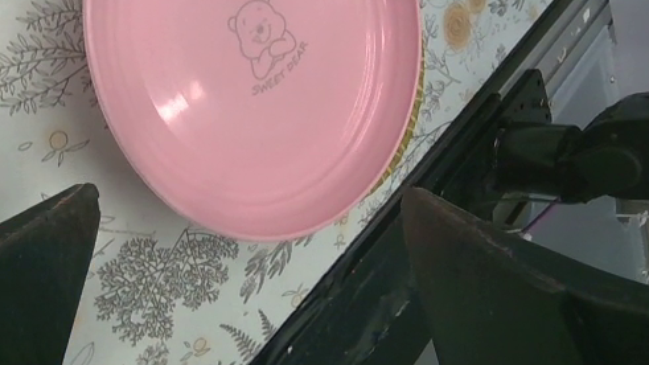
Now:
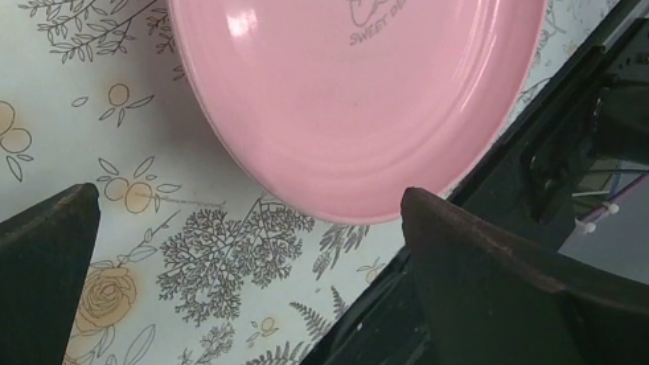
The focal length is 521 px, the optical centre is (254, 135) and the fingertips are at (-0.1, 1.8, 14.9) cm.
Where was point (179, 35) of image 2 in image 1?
[98, 92]
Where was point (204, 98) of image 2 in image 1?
[124, 143]
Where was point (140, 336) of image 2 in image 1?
[80, 354]
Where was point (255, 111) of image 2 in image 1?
[171, 150]
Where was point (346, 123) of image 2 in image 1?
[255, 160]
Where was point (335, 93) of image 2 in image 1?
[242, 134]
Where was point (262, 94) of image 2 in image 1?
[176, 137]
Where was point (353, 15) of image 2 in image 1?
[254, 70]
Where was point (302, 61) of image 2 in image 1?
[210, 109]
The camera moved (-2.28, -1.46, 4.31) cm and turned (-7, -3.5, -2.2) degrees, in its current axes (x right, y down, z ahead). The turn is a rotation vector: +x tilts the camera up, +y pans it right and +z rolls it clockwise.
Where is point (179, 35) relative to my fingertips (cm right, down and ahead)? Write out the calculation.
Match in image 1: (98, 92)
Lens distortion: small
Corrected for the turn = (98, 92) rotated by (7, 3.5, 2.2) degrees = (133, 23)
Shift in x = 133 - 179 = -46 px
Pixels from centre = 133 - 254 = -121 px
Depth = (focal length × move right - pixels from centre × move ahead) / shift = (521 × (-2.28) - (-121) × 4.31) / (-46) = (-1187.88 - (-521.51)) / (-46) = -666.37 / (-46) = 14.5 cm
Right of the camera = (x - centre x) × depth / focal length = (179 - 254) × 14.5 / 521 = -2.1 cm
Down from the camera = (y - centre y) × depth / focal length = (35 - 135) × 14.5 / 521 = -2.8 cm
Offset = (right, down, depth) - fingertips = (-2.1, -2.8, 14.5) - (-0.1, 1.8, 14.9) = (-2.0, -4.6, -0.4) cm
Between the fingers? no
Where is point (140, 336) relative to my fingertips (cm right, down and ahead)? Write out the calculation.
Match in image 1: (80, 354)
Lens distortion: small
Corrected for the turn = (80, 354) rotated by (7, 3.5, 2.2) degrees = (114, 273)
Shift in y = 273 - 336 = -63 px
Pixels from centre = 273 - 135 = 138 px
Depth = (focal length × move down - pixels from centre × move ahead) / shift = (521 × (-1.46) - 138 × 4.31) / (-63) = (-760.66 - 594.78) / (-63) = -1355.44 / (-63) = 21.5 cm
Right of the camera = (x - centre x) × depth / focal length = (140 - 254) × 21.5 / 521 = -4.7 cm
Down from the camera = (y - centre y) × depth / focal length = (336 - 135) × 21.5 / 521 = 8.3 cm
Offset = (right, down, depth) - fingertips = (-4.7, 8.3, 21.5) - (-0.1, 1.8, 14.9) = (-4.6, 6.5, 6.6) cm
Between the fingers? no
